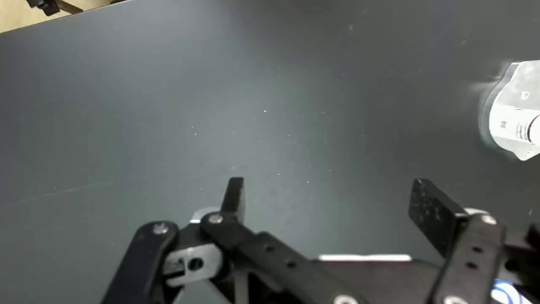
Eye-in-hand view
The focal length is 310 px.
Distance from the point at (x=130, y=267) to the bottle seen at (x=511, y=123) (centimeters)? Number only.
65.1
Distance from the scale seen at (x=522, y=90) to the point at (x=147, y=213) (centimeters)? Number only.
70.3
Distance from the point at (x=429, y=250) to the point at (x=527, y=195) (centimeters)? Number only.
23.9
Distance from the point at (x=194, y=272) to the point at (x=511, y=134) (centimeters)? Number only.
62.9
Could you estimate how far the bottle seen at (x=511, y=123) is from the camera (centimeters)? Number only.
54.3
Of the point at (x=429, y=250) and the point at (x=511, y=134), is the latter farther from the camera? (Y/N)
N.
